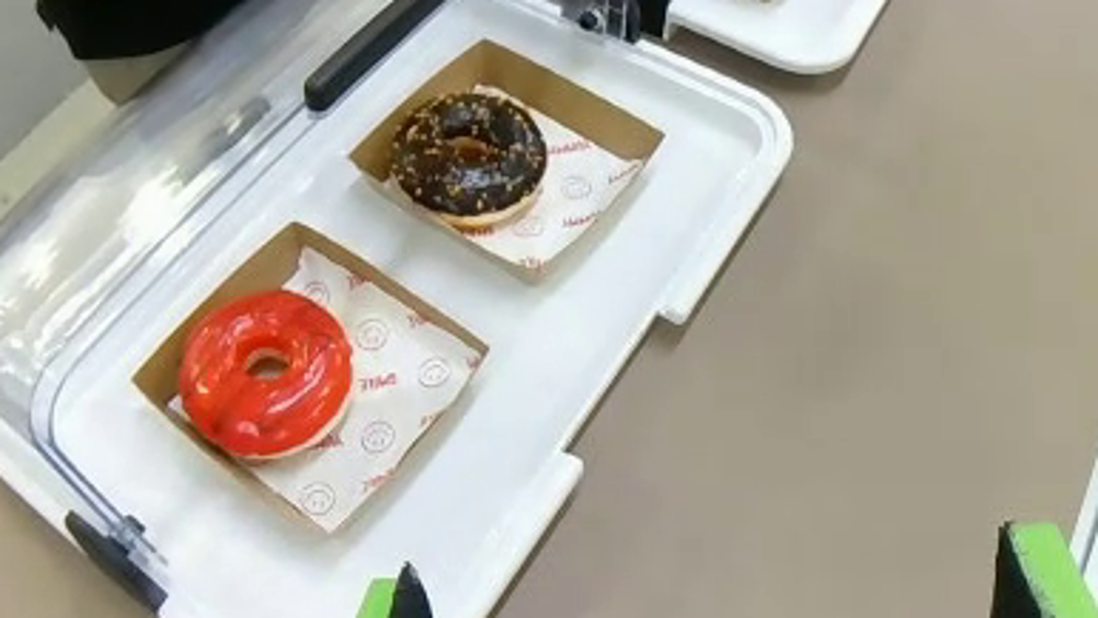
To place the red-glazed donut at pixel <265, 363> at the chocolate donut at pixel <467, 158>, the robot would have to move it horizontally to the right in the image.
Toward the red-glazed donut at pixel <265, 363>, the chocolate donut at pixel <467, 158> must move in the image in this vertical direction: down.
